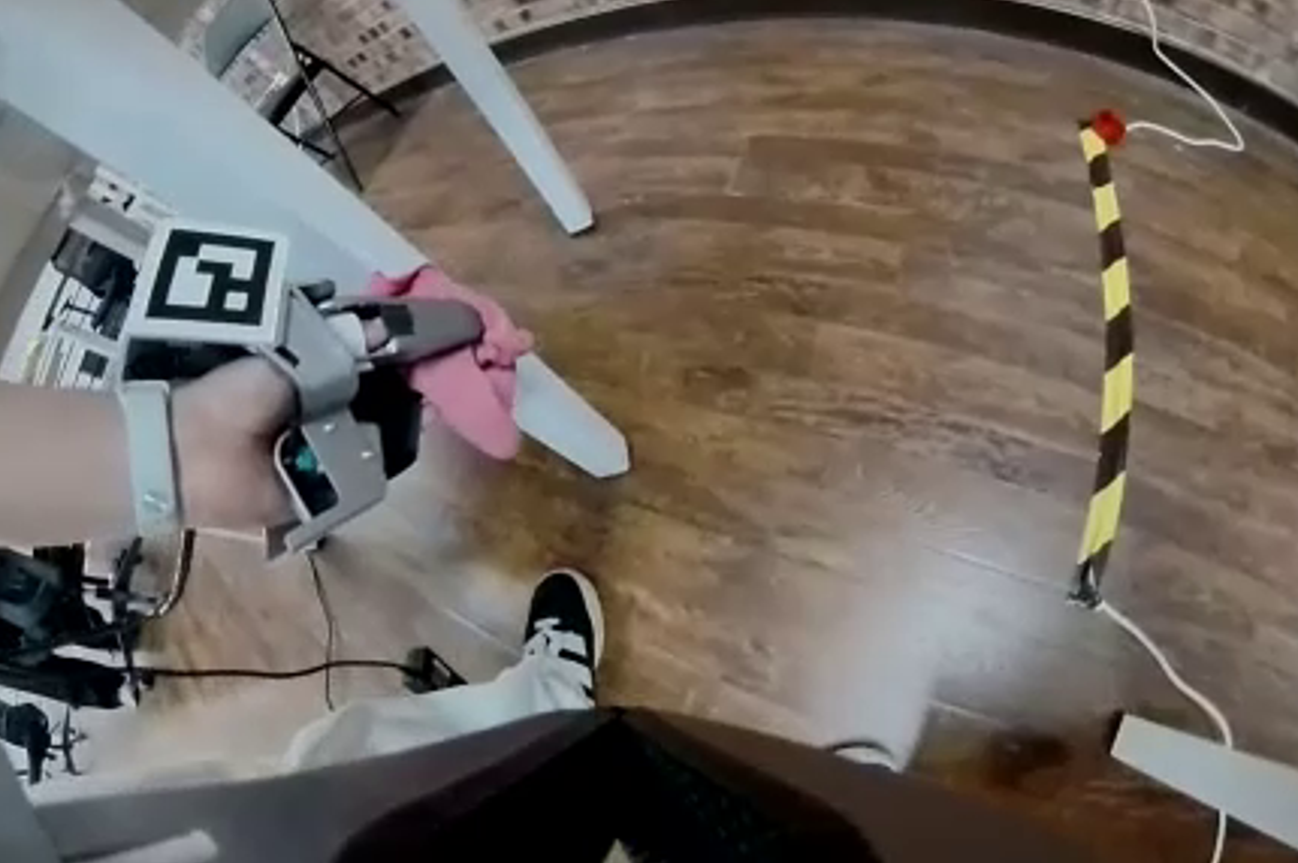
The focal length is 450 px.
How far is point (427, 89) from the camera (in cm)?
132.3
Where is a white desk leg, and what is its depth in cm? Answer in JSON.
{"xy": [523, 134], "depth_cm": 59.5}
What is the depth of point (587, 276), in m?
0.776
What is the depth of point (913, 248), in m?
0.564
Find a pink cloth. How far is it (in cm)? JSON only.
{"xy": [469, 384], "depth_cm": 28.0}
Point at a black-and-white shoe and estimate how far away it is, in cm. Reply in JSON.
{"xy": [562, 617], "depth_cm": 57.1}
